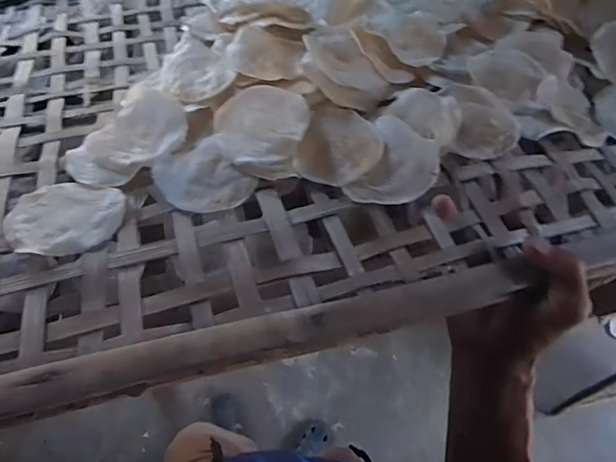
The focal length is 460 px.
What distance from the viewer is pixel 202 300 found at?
0.943ft

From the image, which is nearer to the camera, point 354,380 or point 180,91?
point 180,91

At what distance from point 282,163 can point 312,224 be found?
0.054 metres

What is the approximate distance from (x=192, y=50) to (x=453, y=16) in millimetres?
265

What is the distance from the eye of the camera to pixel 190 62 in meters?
0.422

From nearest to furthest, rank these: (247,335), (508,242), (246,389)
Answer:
(247,335) → (508,242) → (246,389)

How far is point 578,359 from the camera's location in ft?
4.493

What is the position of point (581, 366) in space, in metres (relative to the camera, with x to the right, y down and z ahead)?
(0.808, 0.401, 1.357)

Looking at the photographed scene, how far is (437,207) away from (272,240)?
4.88 inches

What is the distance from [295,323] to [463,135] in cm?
21.6

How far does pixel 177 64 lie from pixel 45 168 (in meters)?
0.150

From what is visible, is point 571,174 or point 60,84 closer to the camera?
point 571,174

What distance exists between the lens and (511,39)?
1.476 feet

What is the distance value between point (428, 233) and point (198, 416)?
1.162 metres

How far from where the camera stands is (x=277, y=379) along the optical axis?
135.5cm

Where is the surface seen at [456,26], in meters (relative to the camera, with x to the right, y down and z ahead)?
(0.146, -0.200, 0.457)

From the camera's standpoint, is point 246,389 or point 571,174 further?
point 246,389

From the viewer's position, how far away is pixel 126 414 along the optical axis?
1282 mm

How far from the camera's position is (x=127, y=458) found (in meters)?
1.250

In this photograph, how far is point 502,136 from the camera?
38.1cm

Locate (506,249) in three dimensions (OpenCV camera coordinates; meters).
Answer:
(0.143, 0.014, 0.332)

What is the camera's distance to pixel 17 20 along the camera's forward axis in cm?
57.1

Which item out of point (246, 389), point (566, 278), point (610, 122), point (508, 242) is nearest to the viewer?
point (566, 278)
